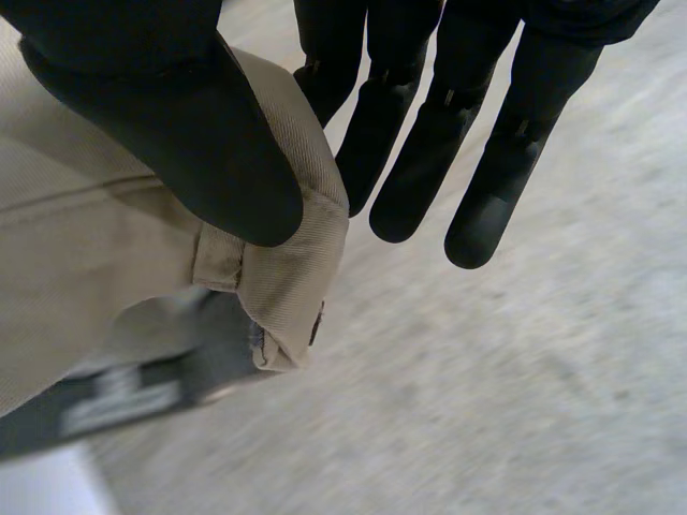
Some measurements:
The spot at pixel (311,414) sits 55.3 cm from the camera.
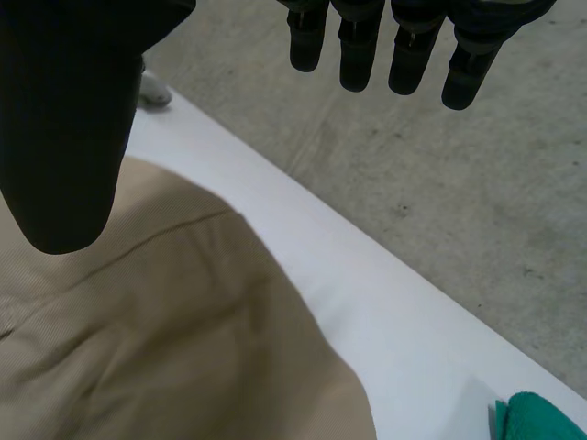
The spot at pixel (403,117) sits 57.5 cm from the camera.
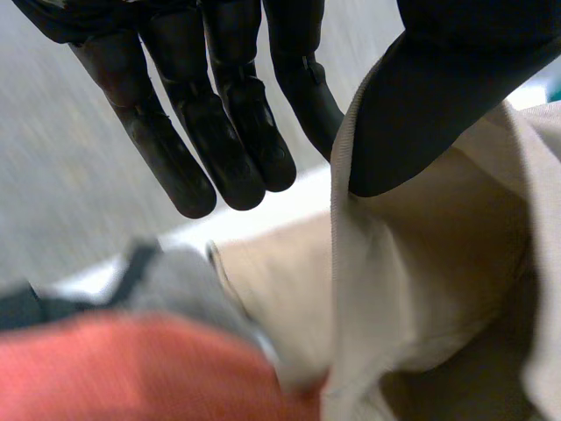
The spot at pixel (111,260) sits 55.4 cm from the camera.
